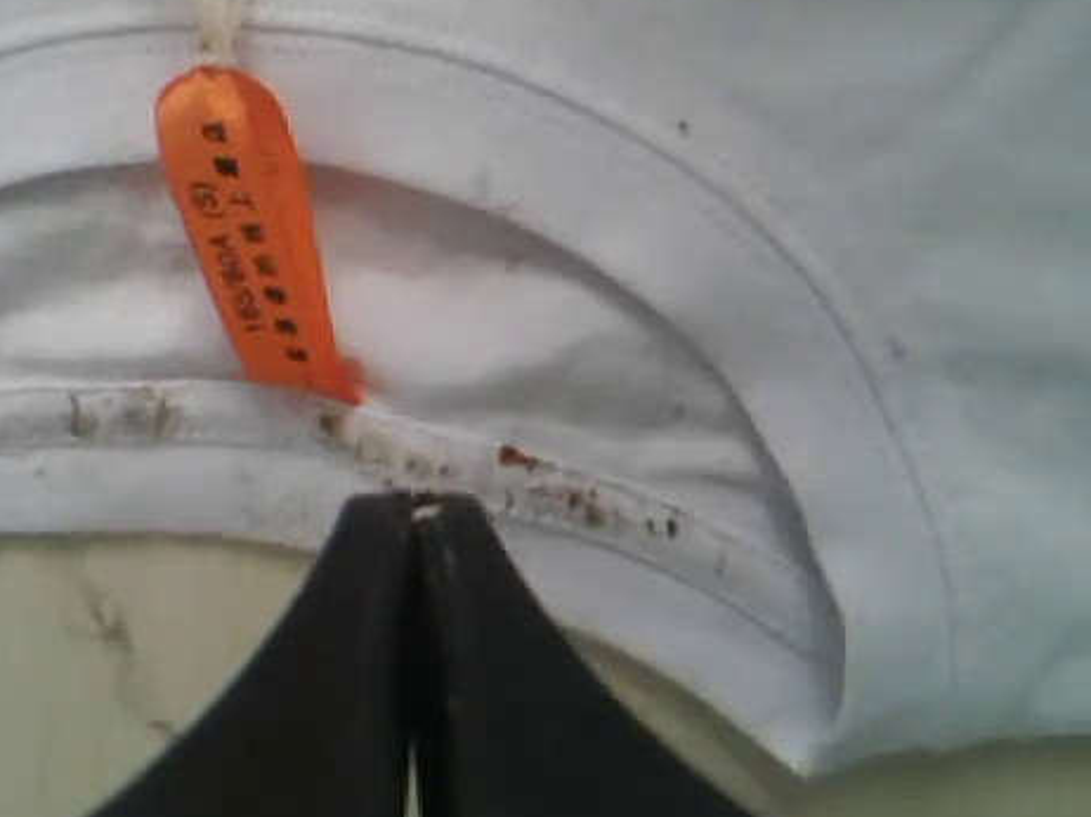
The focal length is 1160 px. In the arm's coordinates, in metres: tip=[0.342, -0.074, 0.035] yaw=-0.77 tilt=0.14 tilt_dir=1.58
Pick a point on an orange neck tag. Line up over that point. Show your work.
Orange neck tag: at (234, 171)
Going straight down, the gripper lands at: (451, 409)
Gap right in the picture ~ -0.027 m
Gap up in the picture ~ 0.036 m
Picture right, in the arm's axes = (cos(yaw), sin(yaw)) = (cos(-0.77), sin(-0.77)) = (0.718, -0.696)
Picture up, in the arm's axes = (-sin(yaw), cos(yaw)) = (0.696, 0.718)
Move = gap right * picture right + gap up * picture up = -0.027 * (0.718, -0.696) + 0.036 * (0.696, 0.718) = (0.006, 0.045) m
Goal = tip + move = (0.342, -0.074) + (0.006, 0.045) = (0.348, -0.029) m
Distance to move = sqrt(0.006**2 + 0.045**2) = 0.045 m
Lined up before the move (within 0.02 m)? 0.045 >= 0.02, so no
